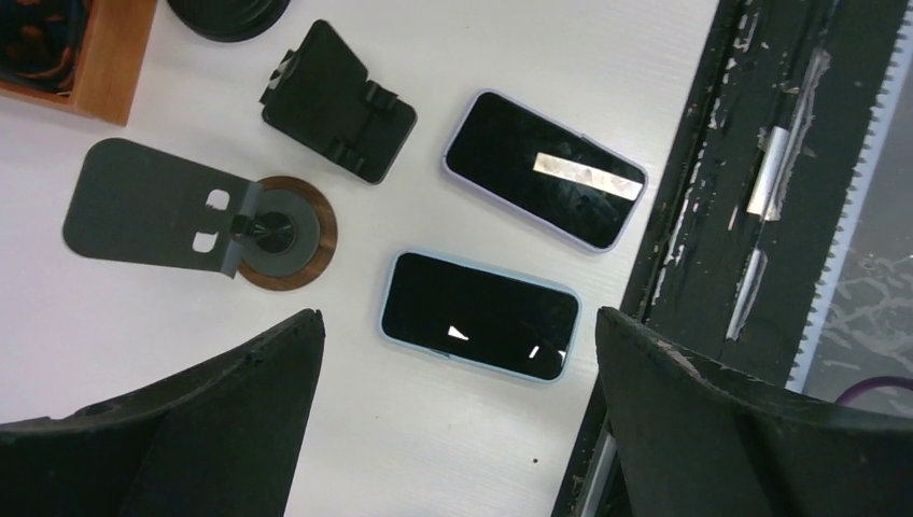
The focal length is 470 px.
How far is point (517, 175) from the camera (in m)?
0.358
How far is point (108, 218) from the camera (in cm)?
25.0
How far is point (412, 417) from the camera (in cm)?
37.3
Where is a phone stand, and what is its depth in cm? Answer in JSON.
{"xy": [169, 212], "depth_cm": 27.8}
